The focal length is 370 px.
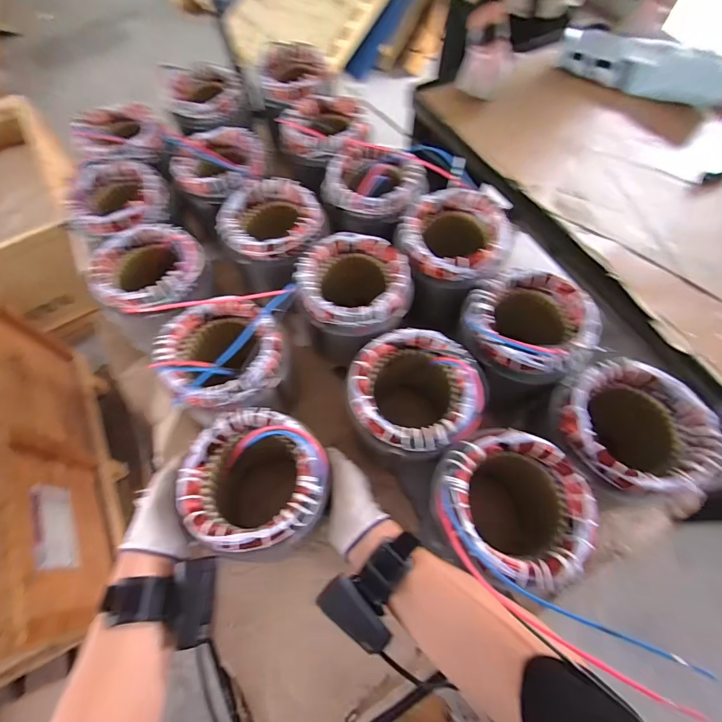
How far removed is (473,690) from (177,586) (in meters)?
0.267

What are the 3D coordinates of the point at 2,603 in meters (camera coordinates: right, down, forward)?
(-0.652, 0.440, 0.661)

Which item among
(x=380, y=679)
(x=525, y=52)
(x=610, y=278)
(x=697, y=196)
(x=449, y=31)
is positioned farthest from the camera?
(x=449, y=31)

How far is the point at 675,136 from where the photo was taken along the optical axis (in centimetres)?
91.7

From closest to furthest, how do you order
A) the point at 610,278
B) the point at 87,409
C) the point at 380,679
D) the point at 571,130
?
the point at 380,679, the point at 610,278, the point at 571,130, the point at 87,409

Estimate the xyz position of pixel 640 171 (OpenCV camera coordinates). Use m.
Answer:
(0.586, -0.398, 0.801)

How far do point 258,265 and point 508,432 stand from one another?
1.349ft

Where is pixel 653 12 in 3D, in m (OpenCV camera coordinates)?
(0.728, -0.868, 0.954)

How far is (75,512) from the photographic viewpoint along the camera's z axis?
3.367 feet

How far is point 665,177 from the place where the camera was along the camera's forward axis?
0.799 meters

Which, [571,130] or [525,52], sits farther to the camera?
[525,52]

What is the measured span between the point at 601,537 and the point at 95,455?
4.403ft

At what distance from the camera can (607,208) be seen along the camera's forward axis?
2.525 feet

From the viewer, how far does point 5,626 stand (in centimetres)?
64.4

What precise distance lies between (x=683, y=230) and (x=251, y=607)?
97.0cm

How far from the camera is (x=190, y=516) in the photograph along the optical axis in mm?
358

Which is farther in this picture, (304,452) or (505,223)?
(505,223)

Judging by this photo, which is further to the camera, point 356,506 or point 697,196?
point 697,196

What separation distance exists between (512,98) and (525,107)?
43 mm

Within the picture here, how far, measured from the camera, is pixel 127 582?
33.4 centimetres

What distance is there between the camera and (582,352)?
1.440 ft

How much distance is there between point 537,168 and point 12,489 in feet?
4.355

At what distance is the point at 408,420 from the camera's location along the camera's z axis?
583 millimetres
